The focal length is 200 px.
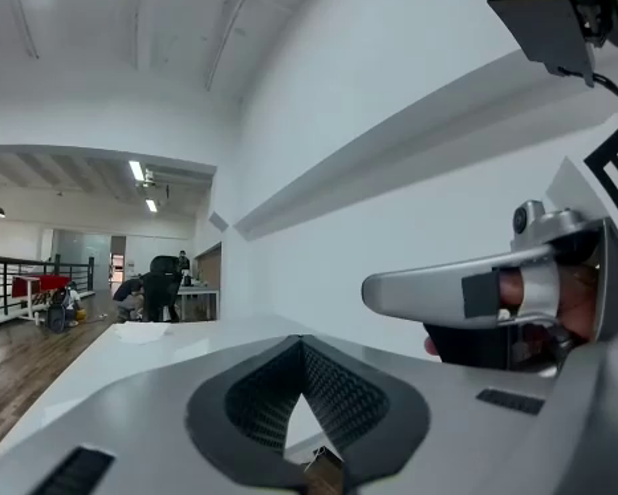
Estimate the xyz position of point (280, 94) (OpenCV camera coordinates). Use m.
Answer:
(-0.189, -1.068, 1.175)

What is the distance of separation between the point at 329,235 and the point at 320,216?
4.95 inches

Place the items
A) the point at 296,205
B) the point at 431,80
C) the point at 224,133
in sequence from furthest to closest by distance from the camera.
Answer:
the point at 224,133 > the point at 296,205 > the point at 431,80

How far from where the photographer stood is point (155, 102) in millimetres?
1481

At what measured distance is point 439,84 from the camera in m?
0.387

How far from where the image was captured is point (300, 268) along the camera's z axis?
45.63 inches

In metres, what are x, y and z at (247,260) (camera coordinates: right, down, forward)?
(-0.597, 0.132, 1.880)

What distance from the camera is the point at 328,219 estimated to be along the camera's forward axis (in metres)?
0.983

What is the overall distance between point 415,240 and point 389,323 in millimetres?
313

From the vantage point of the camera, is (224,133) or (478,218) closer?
(478,218)

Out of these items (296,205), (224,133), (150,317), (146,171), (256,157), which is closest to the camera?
(296,205)

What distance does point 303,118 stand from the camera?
3.048 feet

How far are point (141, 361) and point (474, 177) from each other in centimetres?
120.0

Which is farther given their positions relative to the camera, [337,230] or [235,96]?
[235,96]

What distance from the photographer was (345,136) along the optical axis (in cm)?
67.7

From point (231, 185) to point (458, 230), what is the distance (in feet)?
6.609

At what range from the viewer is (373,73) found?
565 millimetres

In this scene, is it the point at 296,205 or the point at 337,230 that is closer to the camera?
the point at 337,230

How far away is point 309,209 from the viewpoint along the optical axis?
3.635ft

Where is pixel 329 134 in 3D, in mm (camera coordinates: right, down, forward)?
(89, -464, 754)

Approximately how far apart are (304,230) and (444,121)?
847 millimetres

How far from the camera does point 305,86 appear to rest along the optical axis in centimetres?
91.9

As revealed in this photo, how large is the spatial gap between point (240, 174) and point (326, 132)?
1.225 m
